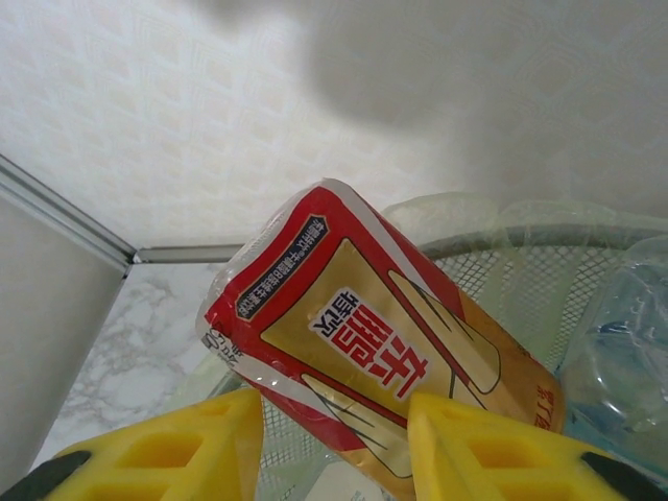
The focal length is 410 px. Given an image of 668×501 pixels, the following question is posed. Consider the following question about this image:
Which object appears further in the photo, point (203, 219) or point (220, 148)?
point (203, 219)

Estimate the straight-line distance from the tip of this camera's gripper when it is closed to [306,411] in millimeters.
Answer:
11

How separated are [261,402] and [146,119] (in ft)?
1.386

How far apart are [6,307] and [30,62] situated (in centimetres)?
38.8

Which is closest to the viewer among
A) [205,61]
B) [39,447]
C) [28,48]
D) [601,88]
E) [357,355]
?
[357,355]

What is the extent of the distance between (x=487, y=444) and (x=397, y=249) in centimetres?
5.0

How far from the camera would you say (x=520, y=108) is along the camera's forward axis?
1.057 ft

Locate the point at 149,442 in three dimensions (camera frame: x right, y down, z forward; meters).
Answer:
(-0.031, 0.032, 0.069)

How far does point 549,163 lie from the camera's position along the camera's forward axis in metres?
0.368

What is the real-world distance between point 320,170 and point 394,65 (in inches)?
6.03

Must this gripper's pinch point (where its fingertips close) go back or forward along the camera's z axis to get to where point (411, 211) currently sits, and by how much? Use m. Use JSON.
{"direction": "forward", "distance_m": 0.069}

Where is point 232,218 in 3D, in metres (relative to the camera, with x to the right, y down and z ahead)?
(-0.143, -0.050, 0.578)

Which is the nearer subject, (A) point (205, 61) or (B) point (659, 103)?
(B) point (659, 103)

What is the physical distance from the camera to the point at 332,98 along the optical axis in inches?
13.91

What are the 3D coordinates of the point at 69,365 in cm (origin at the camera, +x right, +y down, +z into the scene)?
(-44.1, 18.7, 67.8)

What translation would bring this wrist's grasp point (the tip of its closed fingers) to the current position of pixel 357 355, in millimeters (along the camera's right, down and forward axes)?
(5, -12, 4)

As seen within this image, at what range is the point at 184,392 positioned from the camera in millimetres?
161

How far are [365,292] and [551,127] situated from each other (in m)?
0.311

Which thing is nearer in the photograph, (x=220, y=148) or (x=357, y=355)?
(x=357, y=355)

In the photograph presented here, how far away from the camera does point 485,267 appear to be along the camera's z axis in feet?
0.492

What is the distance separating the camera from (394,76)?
0.322 metres

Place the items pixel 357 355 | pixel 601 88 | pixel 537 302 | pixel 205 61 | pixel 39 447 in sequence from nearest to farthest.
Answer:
pixel 357 355 < pixel 537 302 < pixel 601 88 < pixel 205 61 < pixel 39 447

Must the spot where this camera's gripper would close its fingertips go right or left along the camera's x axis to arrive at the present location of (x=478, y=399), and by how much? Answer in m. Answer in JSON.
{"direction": "right", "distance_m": 0.036}

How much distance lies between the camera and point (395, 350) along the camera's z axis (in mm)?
99

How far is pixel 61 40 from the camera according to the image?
360 mm

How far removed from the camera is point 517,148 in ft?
1.183

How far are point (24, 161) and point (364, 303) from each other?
2.176 ft
